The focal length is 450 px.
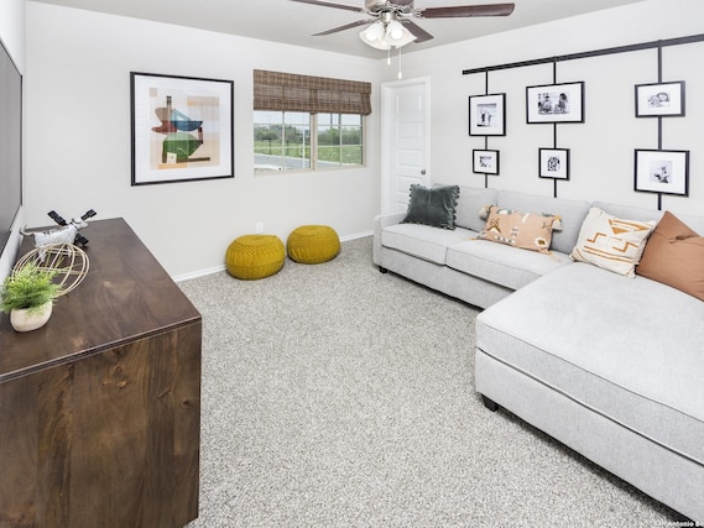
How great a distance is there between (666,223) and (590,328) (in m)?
1.36

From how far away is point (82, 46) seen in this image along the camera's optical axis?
3624 mm

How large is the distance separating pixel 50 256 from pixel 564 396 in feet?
8.28

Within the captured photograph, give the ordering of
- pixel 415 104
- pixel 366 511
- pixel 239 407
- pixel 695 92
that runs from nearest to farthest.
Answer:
pixel 366 511 < pixel 239 407 < pixel 695 92 < pixel 415 104

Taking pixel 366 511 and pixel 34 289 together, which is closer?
pixel 34 289

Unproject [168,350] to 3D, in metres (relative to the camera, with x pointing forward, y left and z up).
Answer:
(1.39, 0.56, -0.27)

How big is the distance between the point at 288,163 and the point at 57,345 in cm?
420

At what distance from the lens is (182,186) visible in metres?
4.33

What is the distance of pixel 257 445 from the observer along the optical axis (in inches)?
81.5

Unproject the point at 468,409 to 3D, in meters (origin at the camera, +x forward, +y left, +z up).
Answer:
(2.33, -0.61, -0.77)

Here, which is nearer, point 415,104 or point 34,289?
point 34,289

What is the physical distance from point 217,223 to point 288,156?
1207 mm

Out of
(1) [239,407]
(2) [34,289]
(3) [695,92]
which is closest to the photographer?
(2) [34,289]

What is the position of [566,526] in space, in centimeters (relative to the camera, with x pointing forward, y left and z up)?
(162, -79, -96)

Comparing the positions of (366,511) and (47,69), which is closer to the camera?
(366,511)

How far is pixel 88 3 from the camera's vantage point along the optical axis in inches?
135

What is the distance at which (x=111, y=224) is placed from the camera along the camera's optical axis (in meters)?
3.07

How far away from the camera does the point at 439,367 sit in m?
2.77

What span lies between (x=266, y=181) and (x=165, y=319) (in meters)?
3.71

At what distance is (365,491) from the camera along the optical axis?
1800 millimetres

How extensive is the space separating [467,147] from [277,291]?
2.53m

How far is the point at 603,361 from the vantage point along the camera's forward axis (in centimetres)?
182

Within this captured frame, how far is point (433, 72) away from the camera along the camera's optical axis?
499cm
